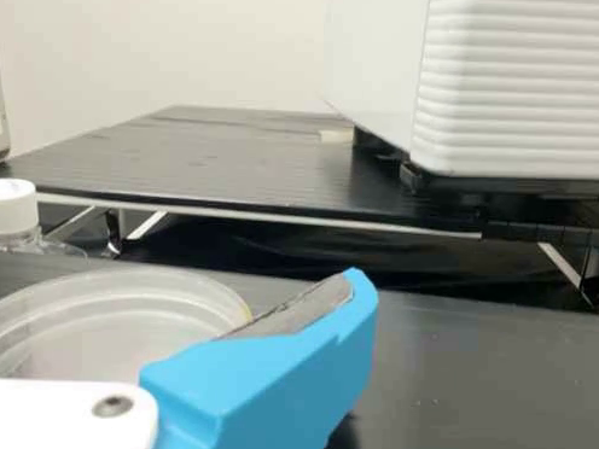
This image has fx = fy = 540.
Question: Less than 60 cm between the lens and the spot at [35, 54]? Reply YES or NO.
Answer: NO

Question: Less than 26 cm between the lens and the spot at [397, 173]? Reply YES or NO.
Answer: NO

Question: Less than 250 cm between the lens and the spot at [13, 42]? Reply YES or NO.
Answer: YES

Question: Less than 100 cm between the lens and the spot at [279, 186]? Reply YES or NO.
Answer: YES

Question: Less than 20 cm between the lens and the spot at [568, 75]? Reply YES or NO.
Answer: NO

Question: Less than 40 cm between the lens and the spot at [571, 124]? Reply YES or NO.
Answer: YES

